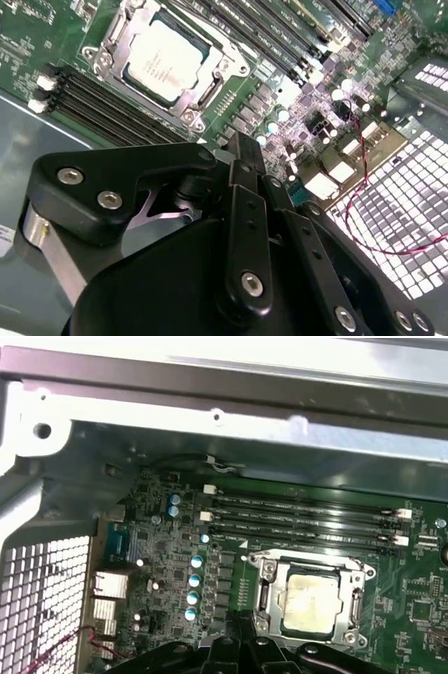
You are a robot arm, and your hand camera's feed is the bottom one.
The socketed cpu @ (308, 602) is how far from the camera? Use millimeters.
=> I'd estimate 220 mm.
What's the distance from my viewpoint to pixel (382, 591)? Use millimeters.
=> Roughly 229 mm.
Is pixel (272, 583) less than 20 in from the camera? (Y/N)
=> Y
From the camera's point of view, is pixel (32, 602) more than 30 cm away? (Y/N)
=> N
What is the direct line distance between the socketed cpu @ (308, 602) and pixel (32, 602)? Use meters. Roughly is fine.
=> Around 0.18 m, point to point.
